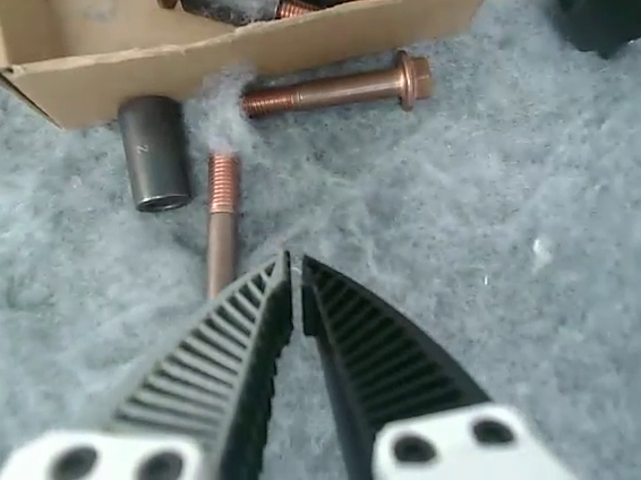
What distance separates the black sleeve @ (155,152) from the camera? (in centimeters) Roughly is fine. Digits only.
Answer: 16
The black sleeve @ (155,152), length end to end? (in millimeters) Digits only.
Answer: 38
